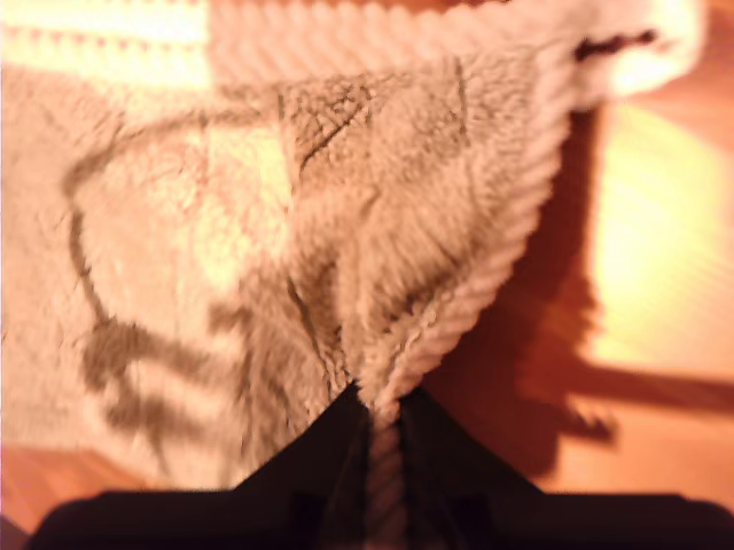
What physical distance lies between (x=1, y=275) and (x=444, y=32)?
0.152 metres

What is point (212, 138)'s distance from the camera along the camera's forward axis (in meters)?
0.136

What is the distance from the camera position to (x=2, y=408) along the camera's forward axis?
181 mm

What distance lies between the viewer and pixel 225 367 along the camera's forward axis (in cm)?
14.6

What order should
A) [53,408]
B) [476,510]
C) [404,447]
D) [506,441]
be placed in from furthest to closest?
[53,408] > [506,441] > [404,447] > [476,510]

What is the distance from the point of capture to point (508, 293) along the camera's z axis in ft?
0.419

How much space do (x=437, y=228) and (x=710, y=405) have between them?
2.98 inches

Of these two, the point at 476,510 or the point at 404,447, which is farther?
the point at 404,447

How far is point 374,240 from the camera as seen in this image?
0.124m

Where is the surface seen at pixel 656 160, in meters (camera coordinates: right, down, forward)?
(0.060, -0.024, 0.111)

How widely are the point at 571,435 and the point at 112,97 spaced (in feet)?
0.494

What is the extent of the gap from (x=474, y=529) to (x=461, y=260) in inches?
2.64

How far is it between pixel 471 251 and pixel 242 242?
6.0 centimetres

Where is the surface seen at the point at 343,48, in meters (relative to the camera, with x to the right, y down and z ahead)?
(-0.007, -0.052, 0.120)

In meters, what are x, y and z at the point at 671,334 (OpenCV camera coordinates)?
(0.068, 0.014, 0.120)

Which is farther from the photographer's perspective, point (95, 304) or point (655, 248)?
point (95, 304)

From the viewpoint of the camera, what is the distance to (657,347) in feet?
0.399

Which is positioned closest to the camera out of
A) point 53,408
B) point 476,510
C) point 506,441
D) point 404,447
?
point 476,510

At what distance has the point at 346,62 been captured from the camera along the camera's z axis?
12.1cm

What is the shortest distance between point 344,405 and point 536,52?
0.083 meters

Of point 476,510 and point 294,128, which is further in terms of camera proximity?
point 294,128

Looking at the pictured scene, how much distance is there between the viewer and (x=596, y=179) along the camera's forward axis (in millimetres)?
115

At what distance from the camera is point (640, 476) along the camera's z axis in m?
0.131
